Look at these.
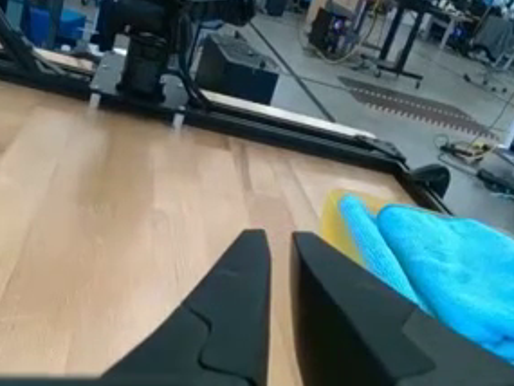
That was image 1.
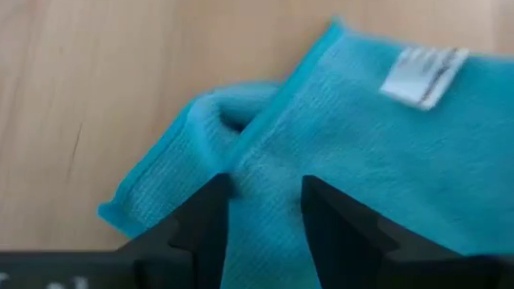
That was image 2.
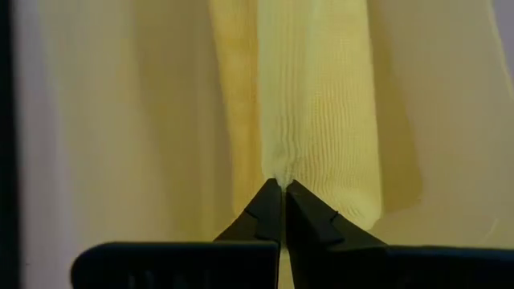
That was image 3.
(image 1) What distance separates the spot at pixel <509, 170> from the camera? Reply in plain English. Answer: From the lens, the spot at pixel <509, 170> is about 411.9 cm away.
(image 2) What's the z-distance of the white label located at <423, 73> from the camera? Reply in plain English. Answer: The white label located at <423, 73> has a depth from the camera of 13.4 cm.
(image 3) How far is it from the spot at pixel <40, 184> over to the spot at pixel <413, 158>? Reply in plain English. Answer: Between the spot at pixel <40, 184> and the spot at pixel <413, 158>, the distance is 25.8 cm.
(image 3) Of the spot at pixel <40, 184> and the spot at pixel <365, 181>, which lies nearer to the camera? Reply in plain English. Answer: From the camera's viewpoint, the closer of the spot at pixel <40, 184> and the spot at pixel <365, 181> is the spot at pixel <365, 181>.
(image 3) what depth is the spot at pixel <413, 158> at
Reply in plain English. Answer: The spot at pixel <413, 158> has a depth from the camera of 15.7 cm.
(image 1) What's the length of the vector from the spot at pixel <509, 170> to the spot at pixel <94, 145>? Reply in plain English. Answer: The actual distance between the spot at pixel <509, 170> and the spot at pixel <94, 145> is close to 399.5 cm.
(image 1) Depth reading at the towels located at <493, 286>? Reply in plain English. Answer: Along the camera's viewing axis, the towels located at <493, 286> are 37.5 cm out.
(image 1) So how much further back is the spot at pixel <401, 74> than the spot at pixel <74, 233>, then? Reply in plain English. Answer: The depth of the spot at pixel <401, 74> minus the depth of the spot at pixel <74, 233> comes out to 486.4 cm.
